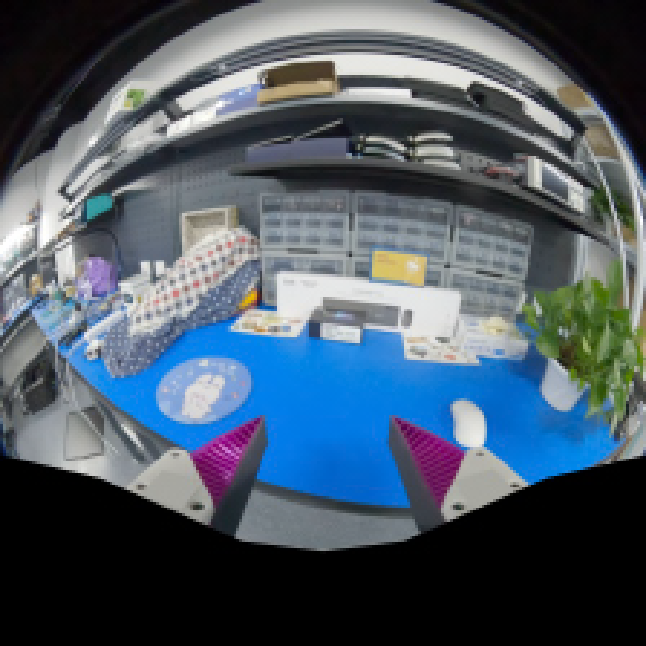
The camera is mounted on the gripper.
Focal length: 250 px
Estimate depth: the blue table cover located at (333, 390). Use mm. 483
Estimate depth: the spot at pixel (457, 145). Use mm. 590
Estimate depth: the white mouse located at (471, 428). Use mm. 340
